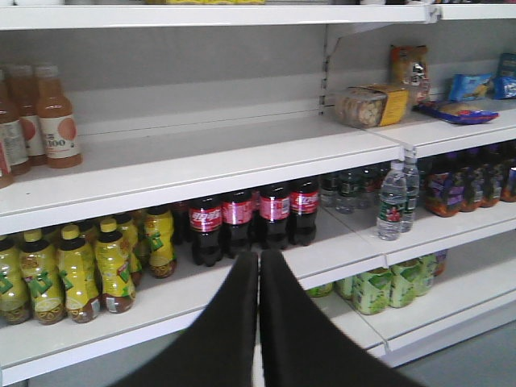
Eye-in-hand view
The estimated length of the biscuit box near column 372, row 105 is 185 mm.
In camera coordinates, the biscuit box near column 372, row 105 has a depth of 1013 mm.
